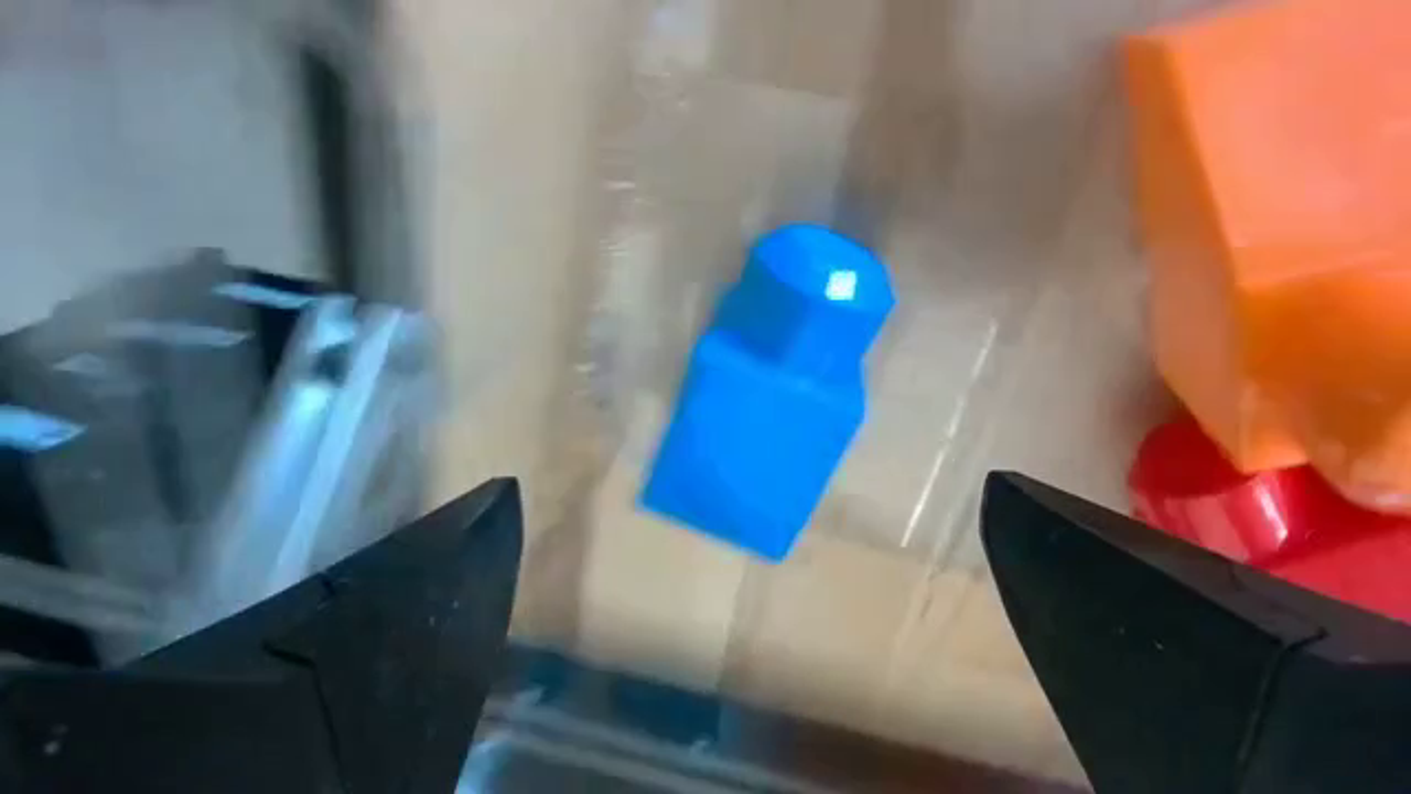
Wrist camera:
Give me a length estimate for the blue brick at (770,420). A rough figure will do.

The actual length of the blue brick at (770,420) is close to 6 cm.

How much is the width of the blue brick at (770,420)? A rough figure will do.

The breadth of the blue brick at (770,420) is about 3 cm.

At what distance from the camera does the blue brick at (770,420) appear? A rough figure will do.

The distance from the camera to the blue brick at (770,420) is 13 cm.

